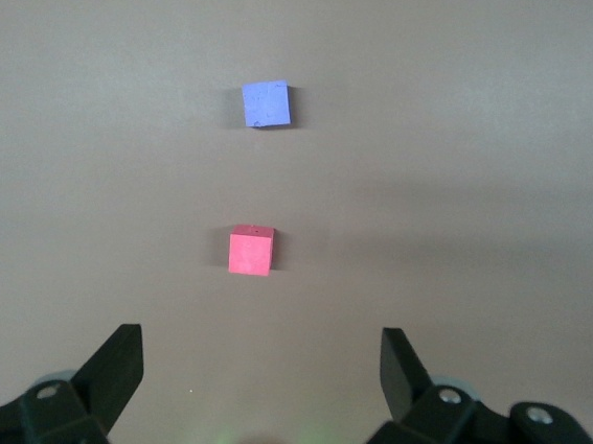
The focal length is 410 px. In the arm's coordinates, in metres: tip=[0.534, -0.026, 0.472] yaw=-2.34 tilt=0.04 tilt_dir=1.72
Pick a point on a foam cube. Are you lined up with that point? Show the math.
Foam cube: pixel (250, 244)
Where the gripper would land: (289, 200)
Error right in the picture ≈ -0.055 m
Error up in the picture ≈ -0.058 m
Picture right, in the arm's axes = (cos(yaw), sin(yaw)) = (cos(-2.34), sin(-2.34)) = (-0.696, -0.718)
Picture up, in the arm's axes = (-sin(yaw), cos(yaw)) = (0.718, -0.696)
Move = error right · picture right + error up · picture up = -0.055 · (-0.696, -0.718) + (-0.058) · (0.718, -0.696) = (-0.003, 0.080) m
Target = tip + move = (0.534, -0.026) + (-0.003, 0.080) = (0.531, 0.054) m
Distance to move = √((-0.003)² + 0.080²) = 0.080 m
Lined up (within 0.02 m)? 0.080 ≥ 0.02, so no
